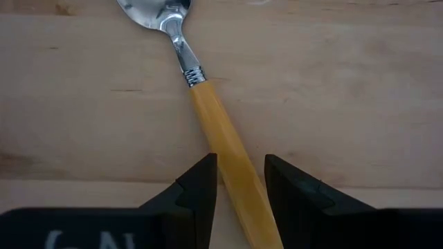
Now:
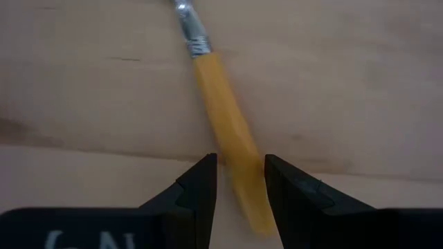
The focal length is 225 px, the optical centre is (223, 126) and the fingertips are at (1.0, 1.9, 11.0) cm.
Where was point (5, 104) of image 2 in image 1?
[7, 139]
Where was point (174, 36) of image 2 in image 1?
[171, 67]
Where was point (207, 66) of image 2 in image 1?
[202, 92]
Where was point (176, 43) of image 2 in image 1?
[173, 74]
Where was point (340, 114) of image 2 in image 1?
[330, 128]
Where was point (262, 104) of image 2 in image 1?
[256, 124]
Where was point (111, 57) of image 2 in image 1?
[111, 89]
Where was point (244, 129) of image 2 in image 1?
[239, 144]
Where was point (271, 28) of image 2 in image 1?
[259, 55]
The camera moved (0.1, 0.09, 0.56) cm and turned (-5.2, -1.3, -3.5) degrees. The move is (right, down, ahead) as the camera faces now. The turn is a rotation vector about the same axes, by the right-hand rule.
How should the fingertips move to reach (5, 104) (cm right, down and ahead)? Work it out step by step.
In image 1: (7, 139)
Lens distortion: small
Without the rotation = (7, 139) rotated by (5.2, 1.3, 3.5) degrees = (17, 106)
Disparity in x = 17 - 5 = 12 px
Pixels from centre = 17 - 223 = -206 px
Depth = (focal length * move right - pixels from centre * move ahead) / disparity = (225 * 0.1 - (-206) * 0.56) / 12 = (22.5 - (-115.36)) / 12 = 137.86 / 12 = 11.5 cm
Right of the camera ≈ -11.3 cm
Down from the camera ≈ -1.2 cm
Offset = (right, down, depth) - fingertips = (-11.3, -1.2, 11.5) - (1.0, 1.9, 11.0) = (-12.3, -3.1, 0.5) cm
Between the fingers? no
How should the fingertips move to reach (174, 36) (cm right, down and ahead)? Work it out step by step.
In image 1: (171, 67)
Lens distortion: small
Without the rotation = (171, 67) rotated by (5.2, 1.3, 3.5) degrees = (179, 42)
Disparity in y = 42 - 36 = 6 px, too small to triangulate
Depth ≈ 11.6 cm
Right of the camera = (x - centre x) * depth / focal length = (174 - 223) * 11.6 / 225 = -2.5 cm
Down from the camera = (y - centre y) * depth / focal length = (36 - 126) * 11.6 / 225 = -4.6 cm
Offset = (right, down, depth) - fingertips = (-2.5, -4.6, 11.6) - (1.0, 1.9, 11.0) = (-3.5, -6.5, 0.6) cm
Between the fingers? no
